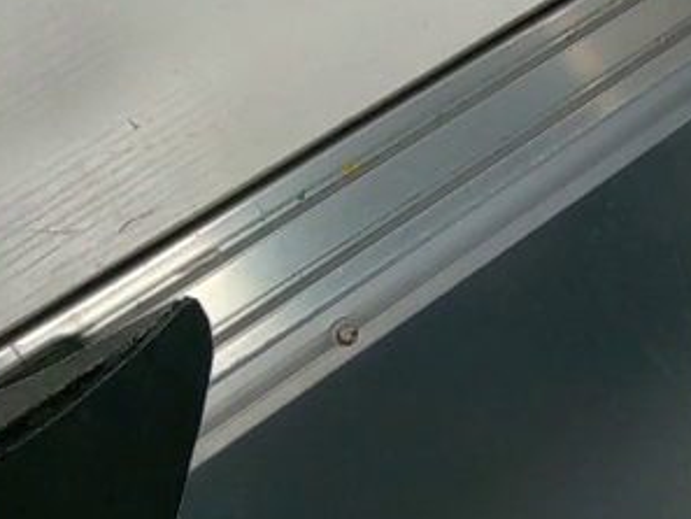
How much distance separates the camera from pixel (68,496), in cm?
10.7 cm.

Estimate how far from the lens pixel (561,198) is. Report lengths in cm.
44.2 cm.

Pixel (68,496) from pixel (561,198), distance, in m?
0.366 m.

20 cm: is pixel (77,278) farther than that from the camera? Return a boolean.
True

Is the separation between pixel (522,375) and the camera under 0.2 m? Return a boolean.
False

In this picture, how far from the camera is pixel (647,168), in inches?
18.0 in.

